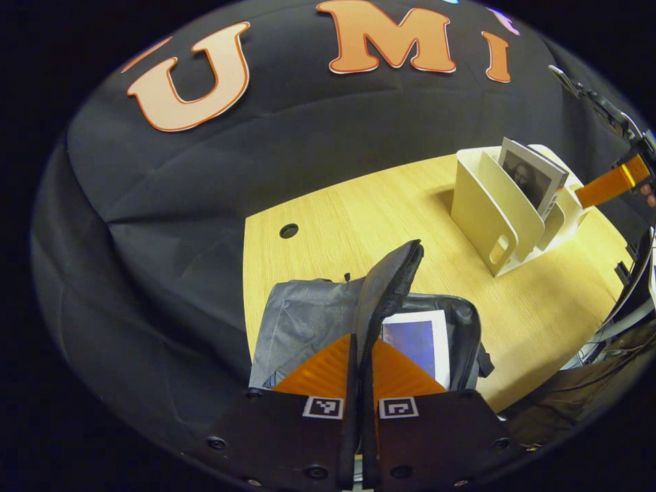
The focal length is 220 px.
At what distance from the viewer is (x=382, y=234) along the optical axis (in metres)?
0.524

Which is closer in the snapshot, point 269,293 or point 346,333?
point 346,333

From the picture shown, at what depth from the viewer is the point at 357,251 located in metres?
0.509

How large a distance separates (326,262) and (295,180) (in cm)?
31.7

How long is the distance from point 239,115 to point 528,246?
75.3 centimetres

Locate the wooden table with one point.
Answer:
(343, 225)

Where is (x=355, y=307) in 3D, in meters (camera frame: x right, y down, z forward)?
(0.046, 0.122, 0.362)

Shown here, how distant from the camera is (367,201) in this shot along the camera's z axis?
0.613 metres

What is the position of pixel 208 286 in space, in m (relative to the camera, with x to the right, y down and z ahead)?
(-0.466, 0.172, 0.744)

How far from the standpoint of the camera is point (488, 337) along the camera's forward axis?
0.978 feet

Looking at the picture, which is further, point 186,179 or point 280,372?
point 186,179

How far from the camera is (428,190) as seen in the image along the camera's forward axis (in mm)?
588

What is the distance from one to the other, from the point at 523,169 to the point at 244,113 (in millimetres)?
652

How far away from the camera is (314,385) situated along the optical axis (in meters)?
0.080

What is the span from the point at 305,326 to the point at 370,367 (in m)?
0.300

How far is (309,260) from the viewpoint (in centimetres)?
52.8

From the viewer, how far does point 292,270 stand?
1.711ft

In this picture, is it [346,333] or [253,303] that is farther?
[253,303]
